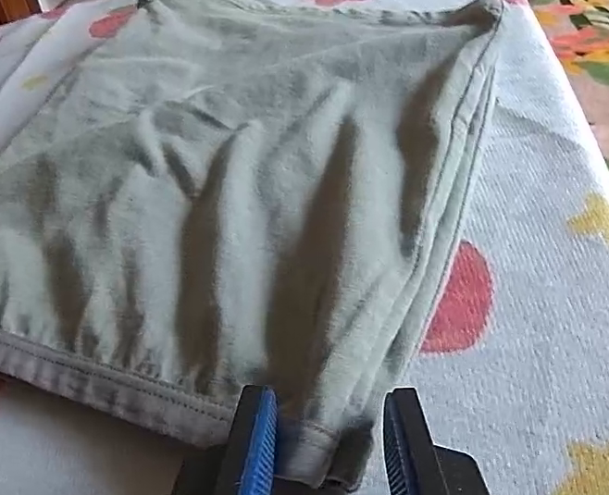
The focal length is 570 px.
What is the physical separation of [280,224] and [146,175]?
0.199ft

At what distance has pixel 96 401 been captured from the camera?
0.145m

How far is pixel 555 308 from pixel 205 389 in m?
0.103

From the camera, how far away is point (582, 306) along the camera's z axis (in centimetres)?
15.7

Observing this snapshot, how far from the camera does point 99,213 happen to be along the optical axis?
19.5 cm

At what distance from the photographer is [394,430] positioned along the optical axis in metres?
0.103

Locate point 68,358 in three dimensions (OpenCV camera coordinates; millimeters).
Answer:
(-68, 31, 153)

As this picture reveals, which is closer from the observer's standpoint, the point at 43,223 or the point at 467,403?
the point at 467,403

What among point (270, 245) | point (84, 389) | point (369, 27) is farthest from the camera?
point (369, 27)

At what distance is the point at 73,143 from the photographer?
233 millimetres

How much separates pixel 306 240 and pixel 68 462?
9.6cm

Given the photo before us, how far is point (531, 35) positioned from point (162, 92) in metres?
0.204

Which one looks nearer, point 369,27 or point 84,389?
point 84,389

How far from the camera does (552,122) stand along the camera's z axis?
0.228 metres

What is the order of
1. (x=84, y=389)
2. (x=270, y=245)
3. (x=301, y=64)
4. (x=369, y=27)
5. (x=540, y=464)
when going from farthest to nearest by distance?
(x=369, y=27)
(x=301, y=64)
(x=270, y=245)
(x=84, y=389)
(x=540, y=464)

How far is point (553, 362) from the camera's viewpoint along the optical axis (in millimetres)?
145

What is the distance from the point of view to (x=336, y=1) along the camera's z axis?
1.157 feet

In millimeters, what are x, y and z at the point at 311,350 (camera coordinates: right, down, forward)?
(2, 25, 141)

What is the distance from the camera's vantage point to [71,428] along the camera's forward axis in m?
0.150

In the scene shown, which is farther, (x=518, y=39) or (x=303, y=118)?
(x=518, y=39)

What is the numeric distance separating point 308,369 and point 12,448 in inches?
3.68

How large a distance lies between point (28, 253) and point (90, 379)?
6.1cm

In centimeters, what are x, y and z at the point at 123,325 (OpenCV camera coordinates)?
(-5.2, 2.2, 15.9)
